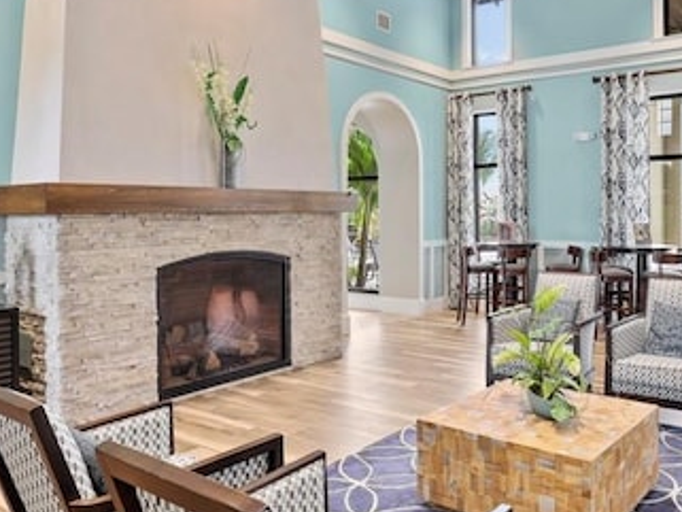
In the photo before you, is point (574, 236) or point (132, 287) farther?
point (574, 236)

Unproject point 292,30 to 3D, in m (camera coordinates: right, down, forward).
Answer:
(-0.42, -2.02, 5.84)

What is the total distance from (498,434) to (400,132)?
20.1 ft

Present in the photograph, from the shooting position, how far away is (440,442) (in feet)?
9.88

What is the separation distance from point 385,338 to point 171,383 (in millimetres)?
2623

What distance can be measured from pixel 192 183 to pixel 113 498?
12.5ft

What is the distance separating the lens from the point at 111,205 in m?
4.57

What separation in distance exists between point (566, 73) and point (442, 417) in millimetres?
6244

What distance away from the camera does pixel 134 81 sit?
15.8ft

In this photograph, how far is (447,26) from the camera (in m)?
8.89

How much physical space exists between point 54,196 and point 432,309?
5472mm

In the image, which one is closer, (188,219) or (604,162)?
(188,219)

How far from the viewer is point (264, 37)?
5.61m

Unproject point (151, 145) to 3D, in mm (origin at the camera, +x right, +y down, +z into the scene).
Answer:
(-1335, -810, 4911)

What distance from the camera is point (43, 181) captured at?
453 cm

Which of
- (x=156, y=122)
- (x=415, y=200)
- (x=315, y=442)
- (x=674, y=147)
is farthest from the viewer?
(x=415, y=200)

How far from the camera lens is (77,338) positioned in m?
4.57

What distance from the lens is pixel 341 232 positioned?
6381mm

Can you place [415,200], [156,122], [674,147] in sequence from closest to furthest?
[156,122], [674,147], [415,200]

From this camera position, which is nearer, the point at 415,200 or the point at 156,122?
the point at 156,122

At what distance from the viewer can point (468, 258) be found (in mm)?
8523

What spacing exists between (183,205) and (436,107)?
4.84 meters

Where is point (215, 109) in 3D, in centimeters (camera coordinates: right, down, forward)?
(-94, -114, 516)
